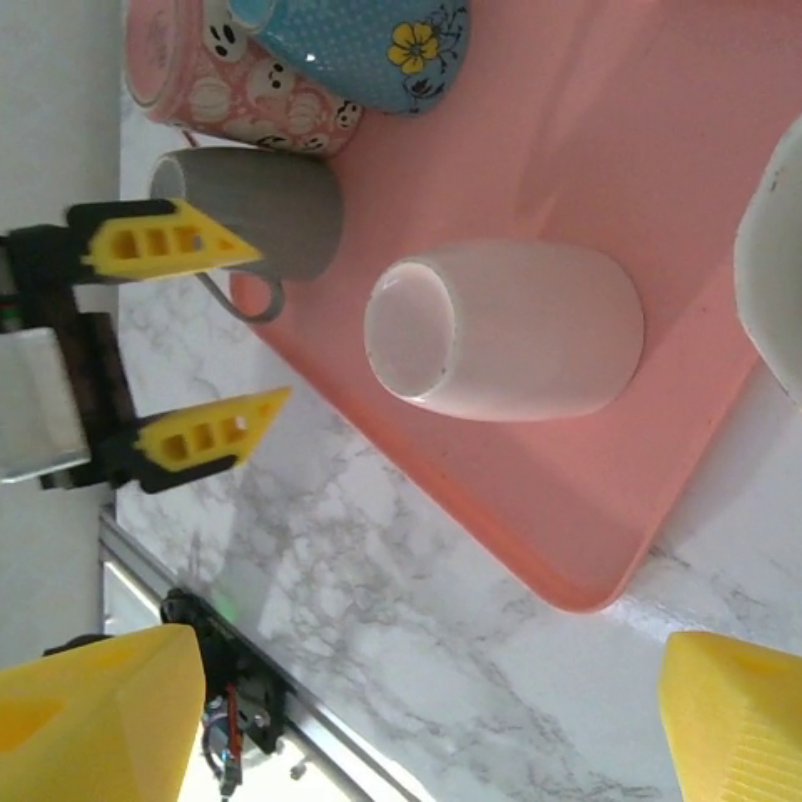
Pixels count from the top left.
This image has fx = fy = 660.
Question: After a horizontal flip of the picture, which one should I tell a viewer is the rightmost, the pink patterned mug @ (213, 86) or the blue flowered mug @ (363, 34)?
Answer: the pink patterned mug

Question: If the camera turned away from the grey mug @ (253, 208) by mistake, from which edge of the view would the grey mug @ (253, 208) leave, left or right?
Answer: left

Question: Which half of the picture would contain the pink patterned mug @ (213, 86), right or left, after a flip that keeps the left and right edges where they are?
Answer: left

